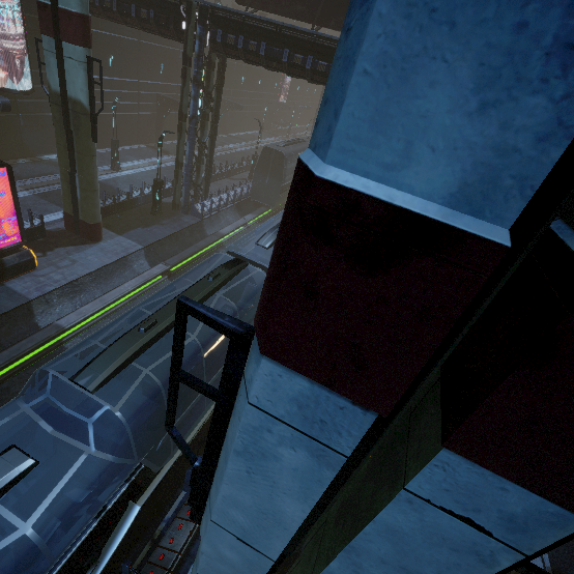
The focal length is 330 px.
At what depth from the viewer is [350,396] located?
1.90m

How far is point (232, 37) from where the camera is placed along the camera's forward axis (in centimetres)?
1804

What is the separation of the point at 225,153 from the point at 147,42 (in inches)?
512

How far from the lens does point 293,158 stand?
100ft

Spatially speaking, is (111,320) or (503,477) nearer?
(503,477)

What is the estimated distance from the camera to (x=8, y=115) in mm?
22874

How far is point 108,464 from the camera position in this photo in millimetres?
8136

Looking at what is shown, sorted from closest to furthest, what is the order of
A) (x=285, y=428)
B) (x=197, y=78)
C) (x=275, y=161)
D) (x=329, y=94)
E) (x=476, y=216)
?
(x=476, y=216)
(x=329, y=94)
(x=285, y=428)
(x=197, y=78)
(x=275, y=161)

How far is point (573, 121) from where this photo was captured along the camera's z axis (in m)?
1.11

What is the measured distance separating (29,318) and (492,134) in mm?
17085

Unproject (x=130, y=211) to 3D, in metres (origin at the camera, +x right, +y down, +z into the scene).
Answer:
(-10.78, -5.12, 22.39)

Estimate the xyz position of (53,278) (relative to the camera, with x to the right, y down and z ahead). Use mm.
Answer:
(-10992, -406, 15121)

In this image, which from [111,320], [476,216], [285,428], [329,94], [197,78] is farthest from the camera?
[197,78]

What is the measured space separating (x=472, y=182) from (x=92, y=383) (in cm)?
677

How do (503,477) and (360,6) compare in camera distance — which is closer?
(360,6)

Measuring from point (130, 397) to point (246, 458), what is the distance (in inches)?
261

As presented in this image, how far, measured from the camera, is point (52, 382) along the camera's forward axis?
12.1 metres

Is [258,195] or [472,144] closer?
[472,144]

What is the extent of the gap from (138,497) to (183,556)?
88.3 inches

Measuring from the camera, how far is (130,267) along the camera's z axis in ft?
60.0

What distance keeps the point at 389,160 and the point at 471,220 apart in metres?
0.40

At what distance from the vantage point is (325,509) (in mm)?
3361

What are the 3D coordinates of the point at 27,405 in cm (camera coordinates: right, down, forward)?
(-492, 225, 602)
